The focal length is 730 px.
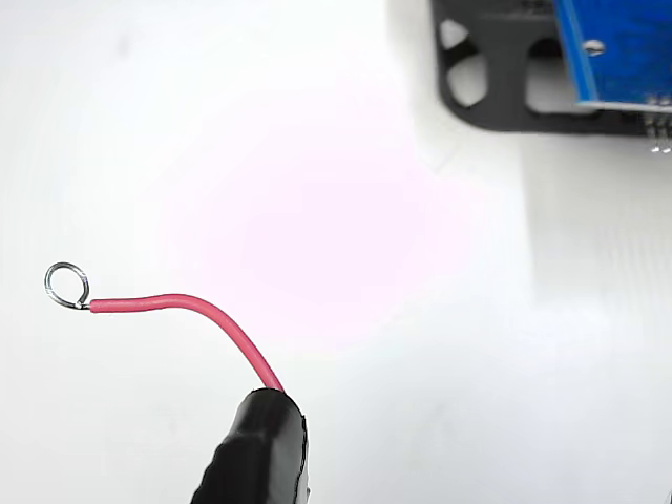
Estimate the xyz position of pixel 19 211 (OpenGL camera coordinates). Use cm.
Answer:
(-17.5, 2.2, -33.7)

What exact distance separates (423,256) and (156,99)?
0.17 metres

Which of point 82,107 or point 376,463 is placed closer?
point 376,463

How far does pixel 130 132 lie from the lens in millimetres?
354

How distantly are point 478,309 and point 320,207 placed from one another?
8.3 cm

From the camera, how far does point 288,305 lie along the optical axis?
29.4 cm

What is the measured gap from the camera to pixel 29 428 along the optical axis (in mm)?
279

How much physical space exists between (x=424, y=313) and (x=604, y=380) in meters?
0.08

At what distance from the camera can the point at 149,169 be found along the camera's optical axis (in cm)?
34.1

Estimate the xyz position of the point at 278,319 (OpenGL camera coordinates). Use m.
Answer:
(-0.031, -0.026, -0.292)

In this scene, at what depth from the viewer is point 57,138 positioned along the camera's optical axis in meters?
0.36

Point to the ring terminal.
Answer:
(66, 284)

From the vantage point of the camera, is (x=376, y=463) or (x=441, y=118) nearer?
(x=376, y=463)

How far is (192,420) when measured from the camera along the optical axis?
278mm

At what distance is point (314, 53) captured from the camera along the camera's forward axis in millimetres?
370

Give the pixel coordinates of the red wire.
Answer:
[201, 306]

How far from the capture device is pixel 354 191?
1.051 ft

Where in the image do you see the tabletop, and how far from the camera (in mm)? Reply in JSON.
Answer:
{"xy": [316, 158], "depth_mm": 332}

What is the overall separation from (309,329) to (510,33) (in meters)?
0.15
